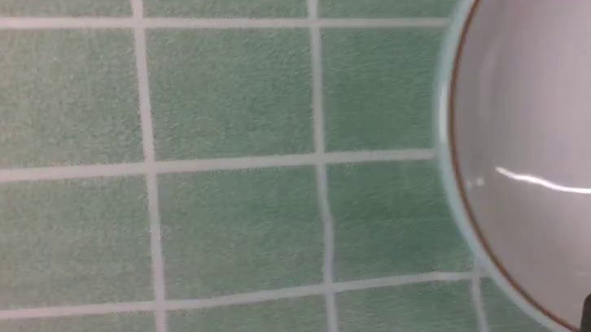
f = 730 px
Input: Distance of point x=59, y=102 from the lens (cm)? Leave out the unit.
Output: 20.5
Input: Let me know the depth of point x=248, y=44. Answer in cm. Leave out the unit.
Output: 21.5
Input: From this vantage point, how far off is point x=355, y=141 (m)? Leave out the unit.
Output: 0.224
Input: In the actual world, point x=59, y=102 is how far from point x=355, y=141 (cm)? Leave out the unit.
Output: 8.5
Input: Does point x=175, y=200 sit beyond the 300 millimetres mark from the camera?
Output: Nope.
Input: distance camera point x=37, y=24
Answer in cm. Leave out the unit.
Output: 20.2
